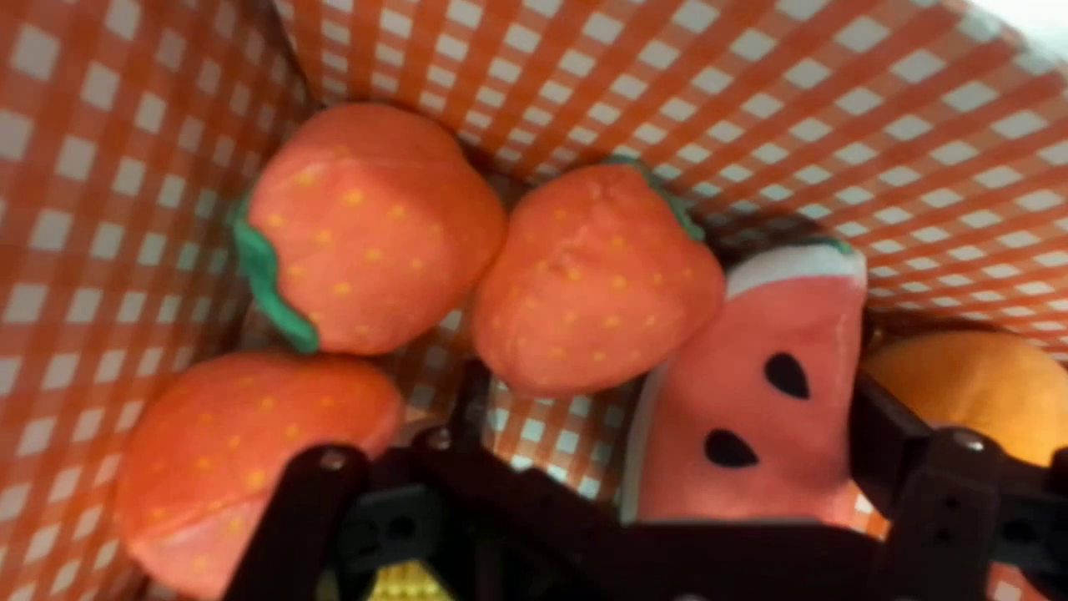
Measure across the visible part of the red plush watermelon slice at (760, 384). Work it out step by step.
Real size ~ 4.5 cm
Endpoints: (648, 378), (852, 390)
Size in pixels = sqrt((852 - 648)**2 + (390 - 378)**2) = 204 px
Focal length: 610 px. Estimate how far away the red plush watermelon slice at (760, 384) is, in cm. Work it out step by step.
Depth = focal length * real size / size in pixels = 610 * 4.5 / 204 = 13.5 cm
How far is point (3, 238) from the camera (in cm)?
9.2
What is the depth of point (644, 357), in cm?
14.0
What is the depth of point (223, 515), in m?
0.124
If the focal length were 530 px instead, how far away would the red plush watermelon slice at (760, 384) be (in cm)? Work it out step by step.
Depth = focal length * real size / size in pixels = 530 * 4.5 / 204 = 11.7 cm
